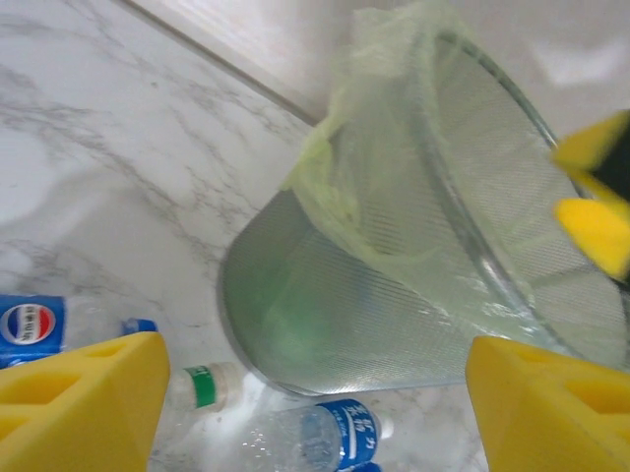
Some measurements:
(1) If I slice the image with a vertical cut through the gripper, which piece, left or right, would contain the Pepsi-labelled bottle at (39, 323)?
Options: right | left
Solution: left
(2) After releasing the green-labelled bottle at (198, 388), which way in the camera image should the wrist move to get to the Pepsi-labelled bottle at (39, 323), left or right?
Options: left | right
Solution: left
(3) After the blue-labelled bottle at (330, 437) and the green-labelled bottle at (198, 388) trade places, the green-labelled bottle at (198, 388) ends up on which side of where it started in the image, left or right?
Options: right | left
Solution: right
